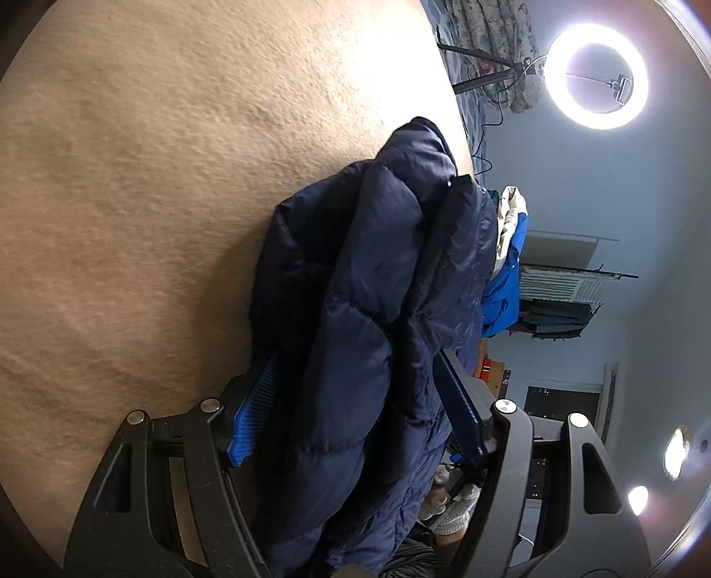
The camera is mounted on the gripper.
Input: For this image, determine the depth of the spot at <530, 214>.
[A] 931 mm
[B] 1858 mm
[C] 466 mm
[D] 3709 mm
Output: B
Input: what depth is the spot at <557, 387> at
[A] 1367 mm
[B] 2807 mm
Output: B
Input: Is the distance from the camera to the spot at <238, 155> smaller than the distance from the camera to the spot at <544, 289>?
[A] No
[B] Yes
Output: B
Input: In this picture, how far from the camera is the spot at <407, 70>?
[A] 131 mm
[B] 209 mm
[C] 335 mm
Output: B
Input: Tell me which of the spot at <223, 225> and the spot at <140, 324> sits nearer to the lens.
[A] the spot at <140, 324>
[B] the spot at <223, 225>
Output: A
Input: Give the 3D distance separating the spot at <530, 214> and the spot at <407, 70>.
[A] 2183 mm
[B] 1130 mm
Output: A
Input: In the actual world, the spot at <238, 155> is how far from the spot at <140, 324>?
[A] 147 mm
[B] 100 mm
[C] 47 mm
[D] 68 mm
Output: D
